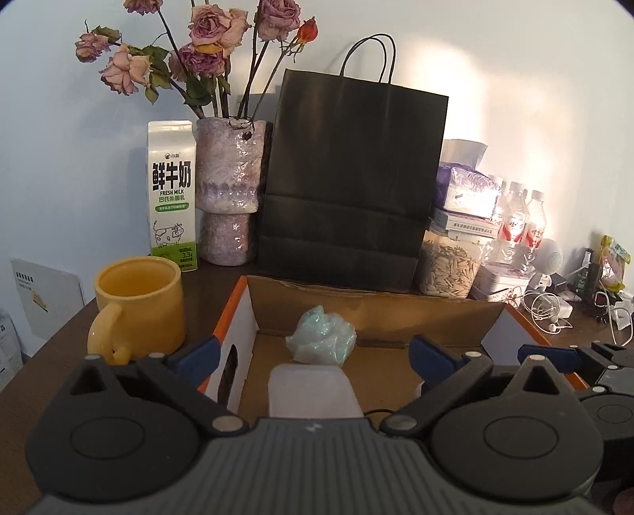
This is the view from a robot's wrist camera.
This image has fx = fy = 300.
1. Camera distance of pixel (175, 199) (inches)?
I'd estimate 15.4 in.
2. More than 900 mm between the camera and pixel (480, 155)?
no
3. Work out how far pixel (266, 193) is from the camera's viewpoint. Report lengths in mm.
Maybe 442 mm.
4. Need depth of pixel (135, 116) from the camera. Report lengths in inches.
Pixel (135, 116) sits about 19.2 in away.
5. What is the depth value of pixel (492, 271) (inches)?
Roughly 18.3 in.
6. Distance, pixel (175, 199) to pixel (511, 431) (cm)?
Around 44.5 cm.
